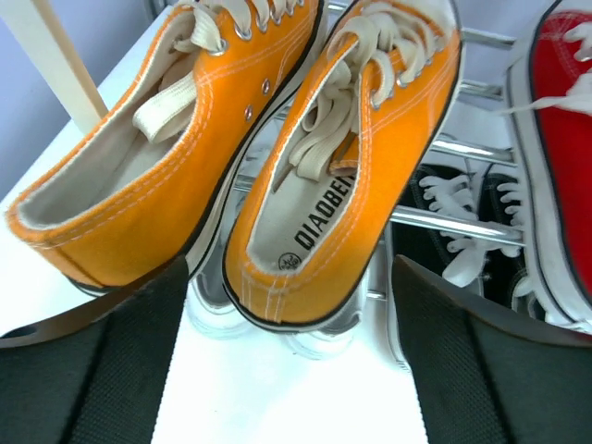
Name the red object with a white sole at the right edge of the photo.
It is a shoe.
Is distance camera to pixel (x=345, y=166) smaller than 40 cm? Return a boolean.
True
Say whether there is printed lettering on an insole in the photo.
Yes, there is.
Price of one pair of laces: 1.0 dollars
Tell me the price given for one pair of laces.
One pair of laces costs 1.0 dollars.
Distance of the orange shoes near (x=342, y=176) from the lens (centimeters)?
16.9 cm.
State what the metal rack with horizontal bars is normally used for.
Holding or storing shoes.
Tell me how far into the scene the red shoe near (x=563, y=139) sits, measured from the camera. Report lengths in centimeters.
19.4 cm.
